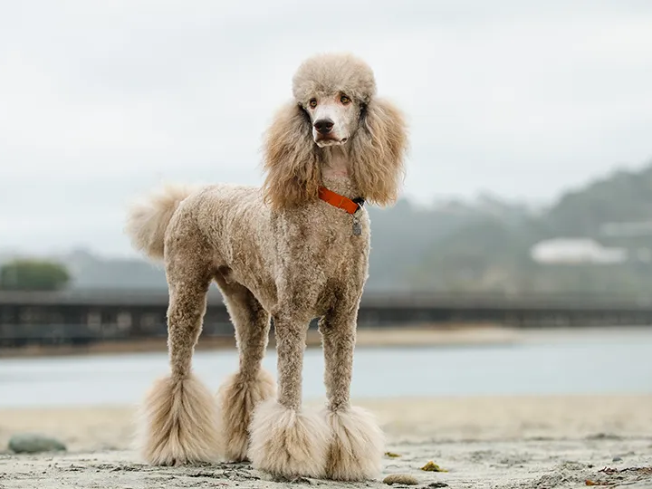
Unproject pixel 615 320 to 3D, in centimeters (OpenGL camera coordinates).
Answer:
(1611, -421, -5600)

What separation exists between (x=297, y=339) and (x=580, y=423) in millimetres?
8392

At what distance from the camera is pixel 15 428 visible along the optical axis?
50.0 ft

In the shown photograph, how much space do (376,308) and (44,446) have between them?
3603cm

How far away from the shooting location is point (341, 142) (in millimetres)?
5699

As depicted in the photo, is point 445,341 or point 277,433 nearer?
point 277,433

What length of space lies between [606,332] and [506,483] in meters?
51.4

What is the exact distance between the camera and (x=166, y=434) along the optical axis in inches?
266

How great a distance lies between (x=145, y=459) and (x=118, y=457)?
812 millimetres

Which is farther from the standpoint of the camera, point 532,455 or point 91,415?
point 91,415

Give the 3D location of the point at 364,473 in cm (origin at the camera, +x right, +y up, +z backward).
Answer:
(23, -139, -610)

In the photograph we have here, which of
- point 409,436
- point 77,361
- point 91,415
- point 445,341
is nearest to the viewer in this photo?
point 409,436

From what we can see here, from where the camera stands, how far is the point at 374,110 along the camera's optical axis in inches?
232

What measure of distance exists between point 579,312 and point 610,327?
3.03 meters

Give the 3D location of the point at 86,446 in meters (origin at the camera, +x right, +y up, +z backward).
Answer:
(-2.57, -2.17, -10.77)

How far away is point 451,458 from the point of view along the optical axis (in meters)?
8.04

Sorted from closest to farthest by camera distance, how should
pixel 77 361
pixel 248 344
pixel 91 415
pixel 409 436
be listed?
pixel 248 344, pixel 409 436, pixel 91 415, pixel 77 361

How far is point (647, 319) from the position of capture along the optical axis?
189ft

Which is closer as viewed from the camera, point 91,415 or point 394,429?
point 394,429

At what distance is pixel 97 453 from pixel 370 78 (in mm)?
4311

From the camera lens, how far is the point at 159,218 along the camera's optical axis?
24.1 feet

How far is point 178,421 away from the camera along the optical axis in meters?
6.75

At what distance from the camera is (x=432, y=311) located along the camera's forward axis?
48.0m
